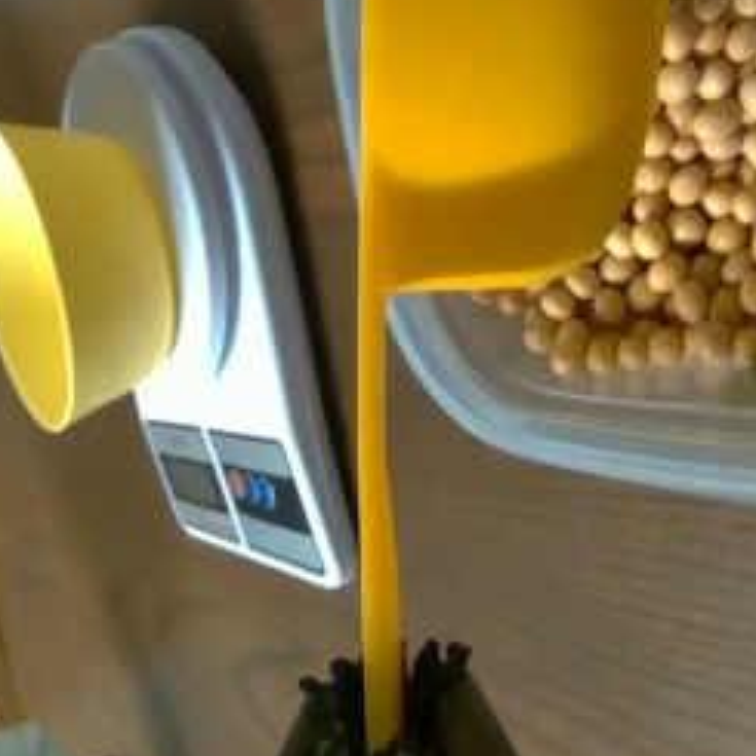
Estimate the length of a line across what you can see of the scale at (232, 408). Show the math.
Real span ≈ 21.6 cm
Edges: (136, 29), (279, 569)
Span in pixels = √((279 − 136)² + (569 − 29)²) = 559 px
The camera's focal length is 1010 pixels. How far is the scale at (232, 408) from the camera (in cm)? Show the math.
Distance from the camera = focal length × real span / span in pixels = 1010 × 21.6 / 559 = 39.0 cm
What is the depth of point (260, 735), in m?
0.52
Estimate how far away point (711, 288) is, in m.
0.16
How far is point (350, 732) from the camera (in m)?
0.08
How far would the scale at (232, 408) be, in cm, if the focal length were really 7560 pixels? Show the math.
Distance from the camera = focal length × real span / span in pixels = 7560 × 21.6 / 559 = 292.1 cm
